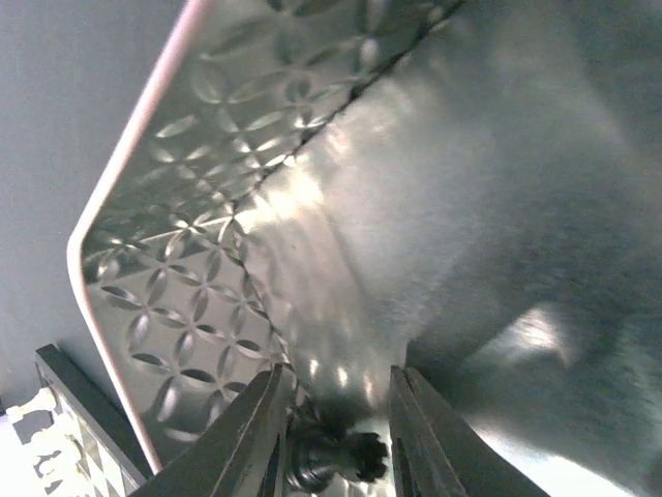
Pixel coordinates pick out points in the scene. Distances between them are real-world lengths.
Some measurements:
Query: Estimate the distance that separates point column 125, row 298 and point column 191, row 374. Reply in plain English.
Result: The real-world distance between point column 125, row 298 and point column 191, row 374 is approximately 0.024 metres.
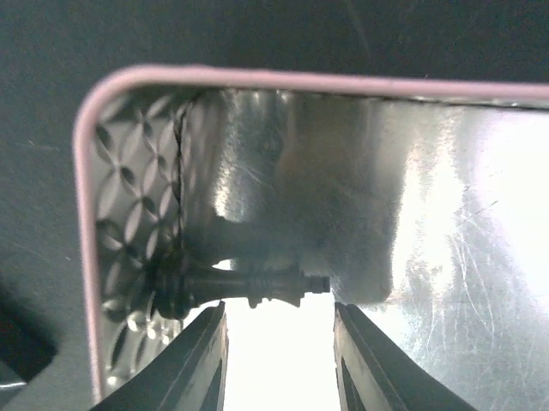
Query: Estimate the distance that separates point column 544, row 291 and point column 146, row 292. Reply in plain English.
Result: The real-world distance between point column 544, row 291 and point column 146, row 292 is approximately 0.115 metres.
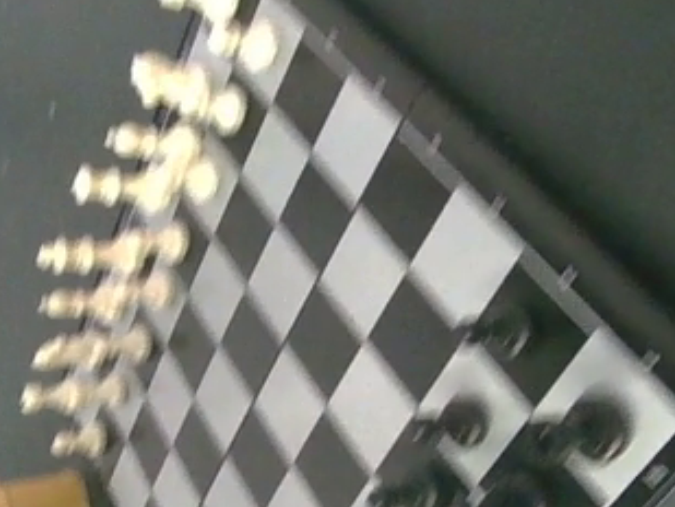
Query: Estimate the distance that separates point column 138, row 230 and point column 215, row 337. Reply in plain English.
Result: The real-world distance between point column 138, row 230 and point column 215, row 337 is approximately 0.080 metres.
